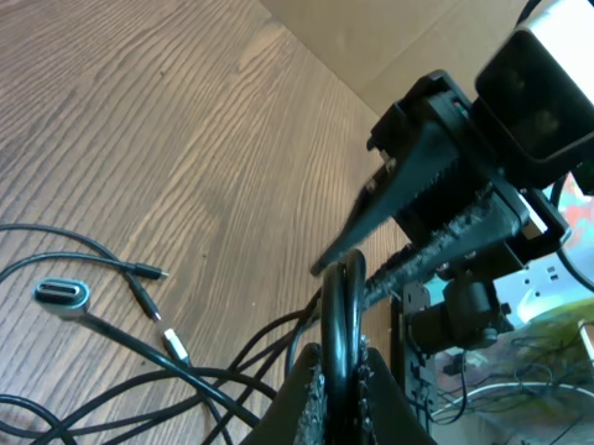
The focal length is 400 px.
I want to know the distance between the gripper fingertips and the silver-tipped plug at (x=168, y=343). Reply in plain English. Straight-line range from the fingertips to the silver-tipped plug at (x=168, y=343): 12.1 inches.
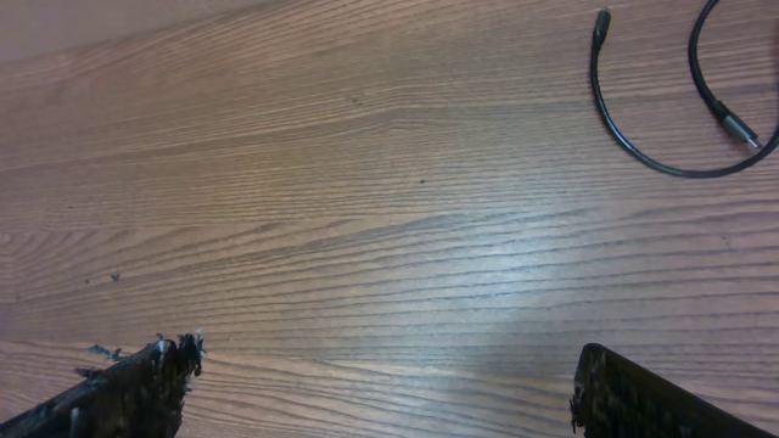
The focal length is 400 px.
I want to know the distance between the gripper fingertips and the silver-tipped plug at (x=737, y=125). Reply in plain English. Straight-line range from the fingertips to the silver-tipped plug at (x=737, y=125): 12.4 inches.
